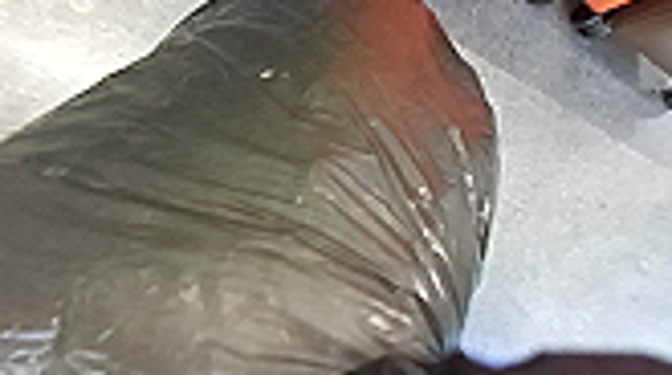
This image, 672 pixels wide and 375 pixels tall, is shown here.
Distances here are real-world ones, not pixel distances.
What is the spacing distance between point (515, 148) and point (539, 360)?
0.64 m

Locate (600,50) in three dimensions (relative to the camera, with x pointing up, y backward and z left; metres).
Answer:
(0.318, -0.863, -0.616)

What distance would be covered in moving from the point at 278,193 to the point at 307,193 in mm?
10

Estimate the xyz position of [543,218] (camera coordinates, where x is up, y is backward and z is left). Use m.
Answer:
(-0.060, -0.731, -0.409)

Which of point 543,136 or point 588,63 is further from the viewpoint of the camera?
point 588,63

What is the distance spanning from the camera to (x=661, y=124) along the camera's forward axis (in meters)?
1.02

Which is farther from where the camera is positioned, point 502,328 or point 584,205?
point 584,205

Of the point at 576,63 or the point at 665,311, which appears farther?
the point at 665,311

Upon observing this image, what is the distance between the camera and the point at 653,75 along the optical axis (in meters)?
1.00

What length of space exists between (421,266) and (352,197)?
0.116 feet

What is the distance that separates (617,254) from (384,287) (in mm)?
989

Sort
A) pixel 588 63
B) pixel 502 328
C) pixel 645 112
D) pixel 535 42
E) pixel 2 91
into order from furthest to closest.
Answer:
pixel 645 112 → pixel 588 63 → pixel 535 42 → pixel 502 328 → pixel 2 91

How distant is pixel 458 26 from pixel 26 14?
0.58m

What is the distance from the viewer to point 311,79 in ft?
0.56

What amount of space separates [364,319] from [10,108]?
387 mm

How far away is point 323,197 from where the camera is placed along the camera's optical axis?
131mm

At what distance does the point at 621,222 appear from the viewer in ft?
2.91

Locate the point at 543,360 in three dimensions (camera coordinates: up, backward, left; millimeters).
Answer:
(-59, -126, -71)

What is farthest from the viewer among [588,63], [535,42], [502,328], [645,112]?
[645,112]

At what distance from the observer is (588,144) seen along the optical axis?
0.82 metres

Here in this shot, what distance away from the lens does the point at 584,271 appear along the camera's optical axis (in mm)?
794

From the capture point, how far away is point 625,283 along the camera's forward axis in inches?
34.71

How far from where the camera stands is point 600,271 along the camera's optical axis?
0.83 meters
